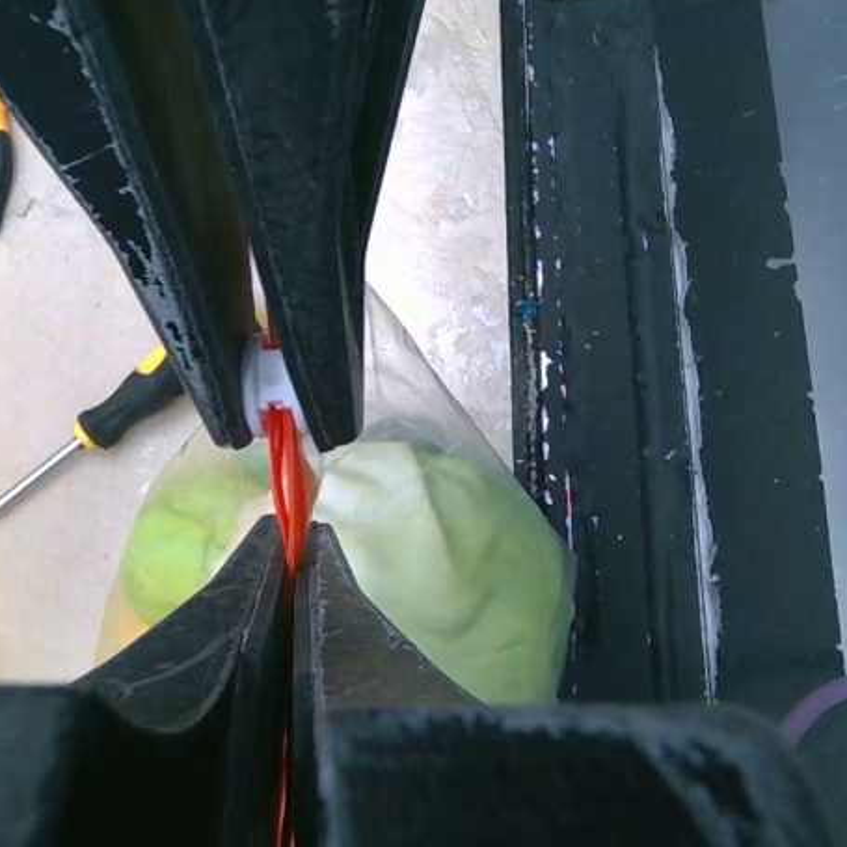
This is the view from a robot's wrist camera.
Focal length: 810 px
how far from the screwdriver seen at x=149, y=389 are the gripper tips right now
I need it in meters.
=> 0.235
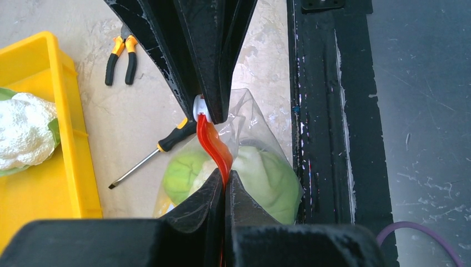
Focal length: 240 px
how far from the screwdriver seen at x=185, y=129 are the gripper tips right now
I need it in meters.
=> 0.219
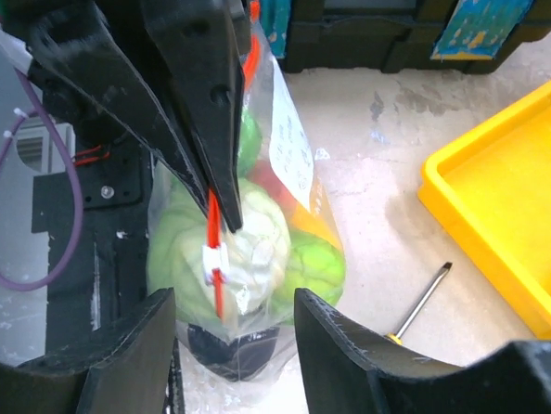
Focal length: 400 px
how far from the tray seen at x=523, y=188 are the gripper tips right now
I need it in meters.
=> 0.423
